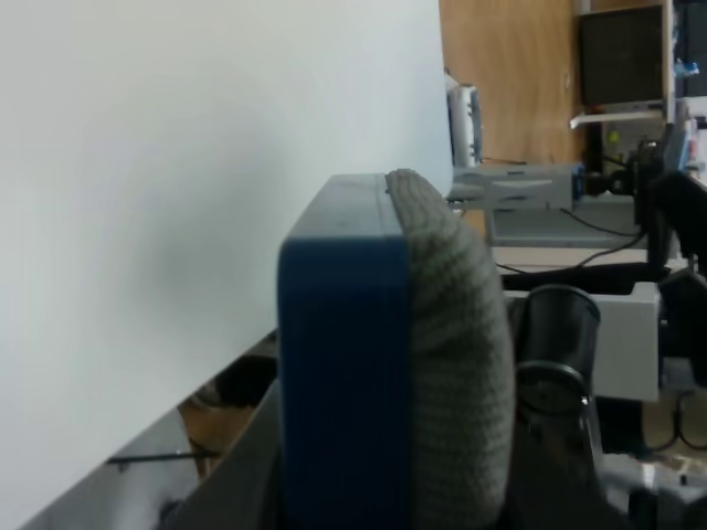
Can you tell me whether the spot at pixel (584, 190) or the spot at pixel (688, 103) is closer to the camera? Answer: The spot at pixel (584, 190).
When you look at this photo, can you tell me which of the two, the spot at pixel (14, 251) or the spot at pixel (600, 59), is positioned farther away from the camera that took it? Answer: The spot at pixel (600, 59).
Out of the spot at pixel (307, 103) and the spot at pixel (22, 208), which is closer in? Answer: The spot at pixel (22, 208).
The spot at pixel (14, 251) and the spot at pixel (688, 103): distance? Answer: About 634.8 centimetres.
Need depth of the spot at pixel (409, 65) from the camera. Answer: About 74.0 centimetres.
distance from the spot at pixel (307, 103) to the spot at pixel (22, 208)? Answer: About 27.9 centimetres.
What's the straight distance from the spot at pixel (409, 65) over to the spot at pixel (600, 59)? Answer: About 645.2 centimetres.
